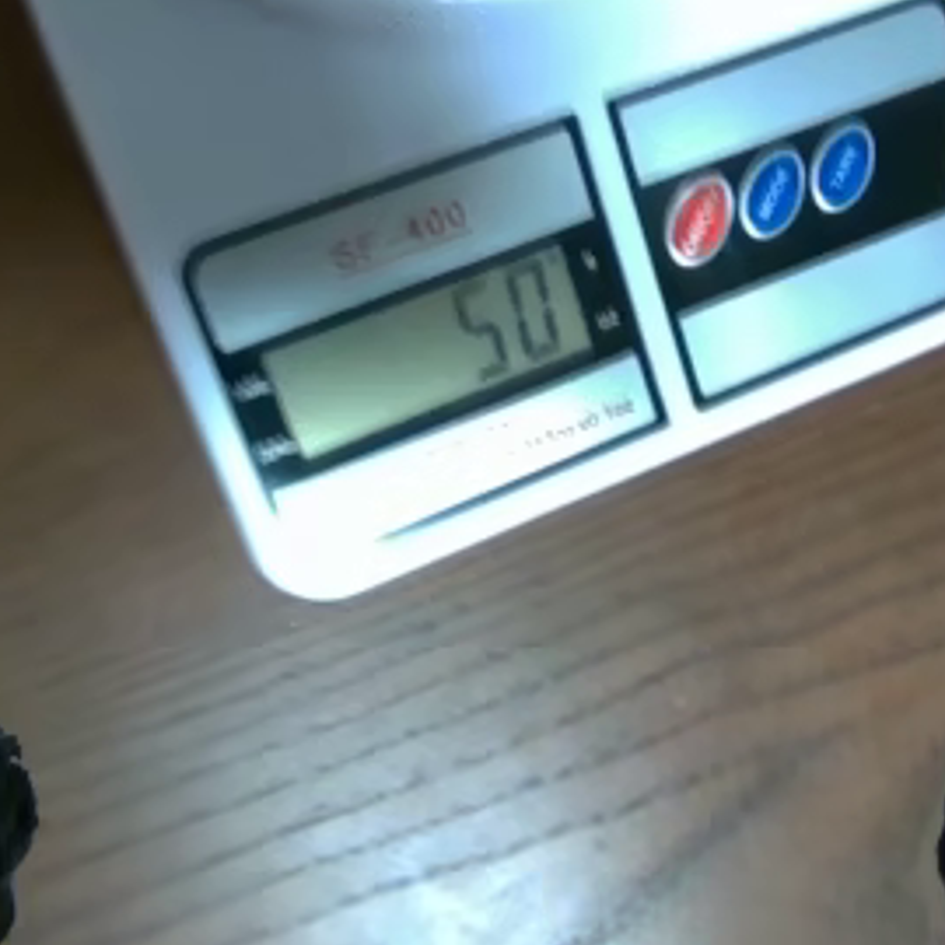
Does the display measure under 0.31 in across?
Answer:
Nope
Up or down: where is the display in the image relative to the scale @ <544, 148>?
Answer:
Down
